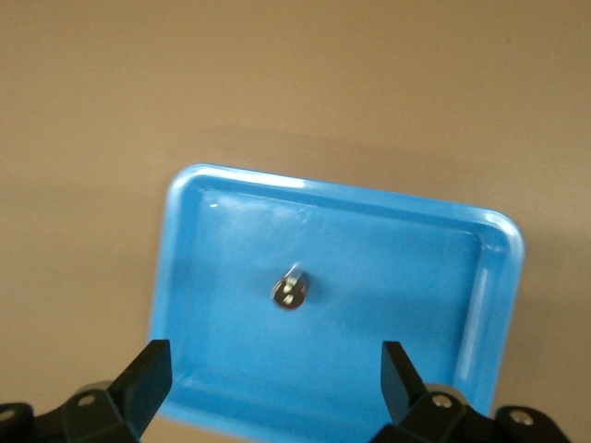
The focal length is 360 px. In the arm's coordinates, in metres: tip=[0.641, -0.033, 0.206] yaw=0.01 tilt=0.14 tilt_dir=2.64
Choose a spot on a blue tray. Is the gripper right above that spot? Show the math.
Blue tray: at (419, 272)
Going straight down, the gripper lands at: (313, 281)
Gap right in the image ≈ 0.106 m
Gap up in the image ≈ 0.008 m
Image right, in the arm's axes = (cos(yaw), sin(yaw)) = (cos(0.01), sin(0.01)) = (1.000, 0.010)
Image up, in the arm's axes = (-sin(yaw), cos(yaw)) = (-0.010, 1.000)
Move = gap right × image right + gap up × image up = 0.106 × (1.000, 0.010) + 0.008 × (-0.010, 1.000) = (0.106, 0.009) m
New position = tip + move = (0.641, -0.033) + (0.106, 0.009) = (0.747, -0.024) m
Distance to move = √(0.106² + 0.009²) = 0.106 m
Lined up (within 0.02 m)? 0.106 ≥ 0.02, so no
